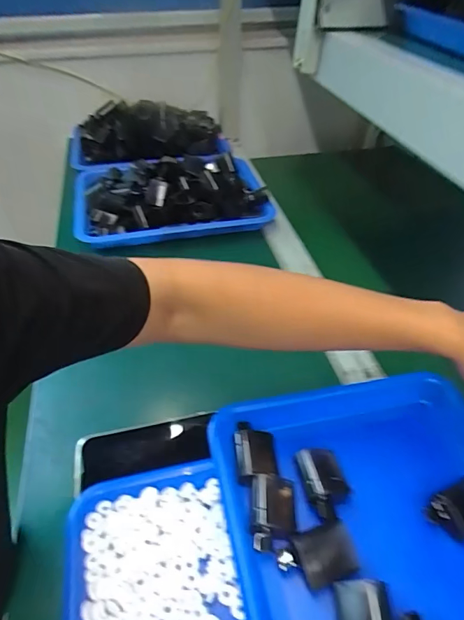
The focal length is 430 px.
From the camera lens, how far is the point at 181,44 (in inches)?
36.53

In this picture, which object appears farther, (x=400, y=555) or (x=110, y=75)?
(x=110, y=75)

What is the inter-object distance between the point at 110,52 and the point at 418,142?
0.750 metres

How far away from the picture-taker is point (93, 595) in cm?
32.0

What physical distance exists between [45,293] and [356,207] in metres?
0.756

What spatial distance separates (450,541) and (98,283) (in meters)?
0.332

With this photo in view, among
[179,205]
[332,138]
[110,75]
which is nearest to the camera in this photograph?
[179,205]

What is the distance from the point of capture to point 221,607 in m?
0.325

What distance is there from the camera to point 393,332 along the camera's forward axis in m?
0.334

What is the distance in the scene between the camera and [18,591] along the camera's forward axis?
0.364 m

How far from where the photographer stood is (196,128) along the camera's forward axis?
3.061ft

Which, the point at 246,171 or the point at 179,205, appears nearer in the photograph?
the point at 179,205

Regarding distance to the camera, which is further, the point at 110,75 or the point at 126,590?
the point at 110,75

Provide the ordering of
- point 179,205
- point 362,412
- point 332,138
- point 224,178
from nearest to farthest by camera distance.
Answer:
point 362,412 < point 179,205 < point 224,178 < point 332,138

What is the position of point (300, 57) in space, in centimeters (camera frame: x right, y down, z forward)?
(9.5, -35.2, 59.4)

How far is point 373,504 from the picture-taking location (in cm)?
35.6

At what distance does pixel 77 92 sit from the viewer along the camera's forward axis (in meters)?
0.993

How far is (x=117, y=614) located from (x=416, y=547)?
235 millimetres

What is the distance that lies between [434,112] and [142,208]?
0.455 metres

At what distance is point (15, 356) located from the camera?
0.288 meters

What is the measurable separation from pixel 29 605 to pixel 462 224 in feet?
2.912

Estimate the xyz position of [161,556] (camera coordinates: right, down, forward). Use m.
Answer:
(-0.058, 0.201, 0.348)

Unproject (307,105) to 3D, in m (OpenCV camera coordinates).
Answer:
(0.194, -0.527, 1.098)
